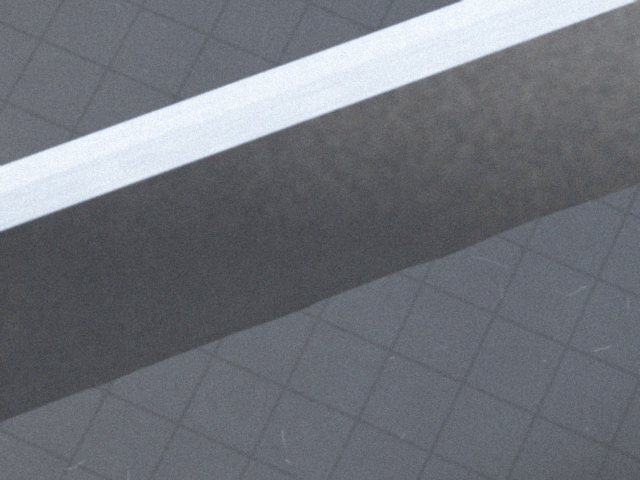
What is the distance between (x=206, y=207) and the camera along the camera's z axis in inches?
25.39

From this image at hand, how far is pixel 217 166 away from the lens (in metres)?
0.623

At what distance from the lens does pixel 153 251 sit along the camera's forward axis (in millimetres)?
658

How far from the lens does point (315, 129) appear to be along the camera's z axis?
62.6 cm

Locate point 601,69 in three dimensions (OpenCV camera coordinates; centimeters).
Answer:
(8.0, -4.9, 66.5)

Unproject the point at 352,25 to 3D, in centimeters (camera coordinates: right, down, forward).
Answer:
(1.4, -9.4, 101.9)

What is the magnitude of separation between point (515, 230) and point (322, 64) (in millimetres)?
375

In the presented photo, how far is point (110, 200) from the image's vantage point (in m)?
0.616

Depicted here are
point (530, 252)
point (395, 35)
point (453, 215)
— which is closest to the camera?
point (395, 35)

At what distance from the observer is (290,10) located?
1.022 metres

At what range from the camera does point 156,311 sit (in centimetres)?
70.0

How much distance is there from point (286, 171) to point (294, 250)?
0.192ft

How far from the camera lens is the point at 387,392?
0.960 m

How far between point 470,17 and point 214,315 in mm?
146

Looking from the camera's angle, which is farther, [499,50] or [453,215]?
[453,215]

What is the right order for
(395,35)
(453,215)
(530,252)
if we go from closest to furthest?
(395,35), (453,215), (530,252)

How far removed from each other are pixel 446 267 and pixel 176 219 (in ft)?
1.142

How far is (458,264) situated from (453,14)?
36.0 centimetres

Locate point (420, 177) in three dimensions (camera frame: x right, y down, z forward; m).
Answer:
(0.029, -0.018, 0.686)

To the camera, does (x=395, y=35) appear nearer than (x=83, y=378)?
Yes

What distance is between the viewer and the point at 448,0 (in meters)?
1.024

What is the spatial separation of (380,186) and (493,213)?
0.220ft

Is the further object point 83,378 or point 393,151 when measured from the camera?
point 83,378
